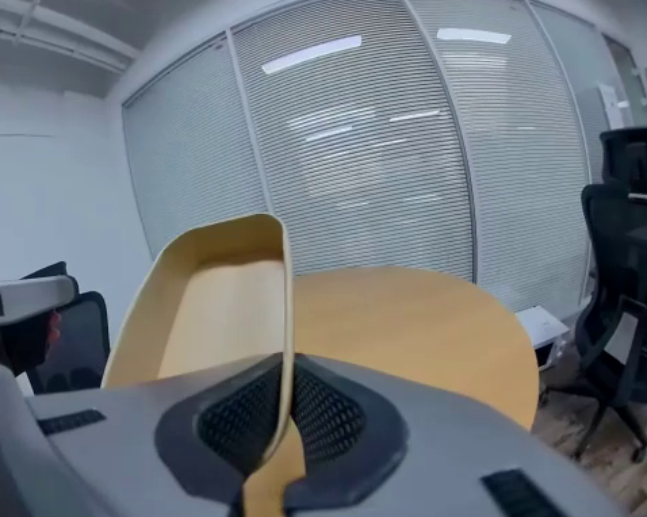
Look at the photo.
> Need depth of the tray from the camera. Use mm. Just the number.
142
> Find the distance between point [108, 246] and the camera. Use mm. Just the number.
1009
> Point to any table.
[431, 321]
